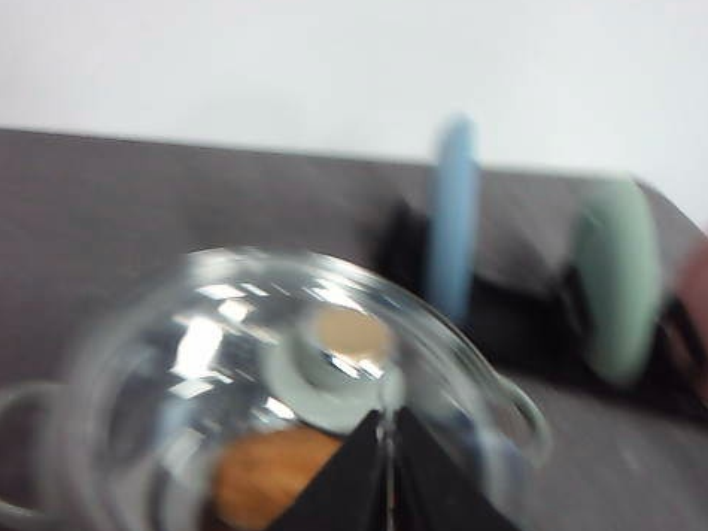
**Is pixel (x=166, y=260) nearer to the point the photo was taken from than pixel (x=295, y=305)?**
no

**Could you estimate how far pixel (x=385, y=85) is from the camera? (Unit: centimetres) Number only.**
82.8

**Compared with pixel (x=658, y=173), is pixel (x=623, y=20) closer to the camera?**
yes

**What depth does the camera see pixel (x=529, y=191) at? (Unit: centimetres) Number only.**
98.3

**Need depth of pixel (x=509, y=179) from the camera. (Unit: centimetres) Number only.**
99.2

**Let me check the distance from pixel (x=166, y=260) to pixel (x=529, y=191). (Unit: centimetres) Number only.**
57.2

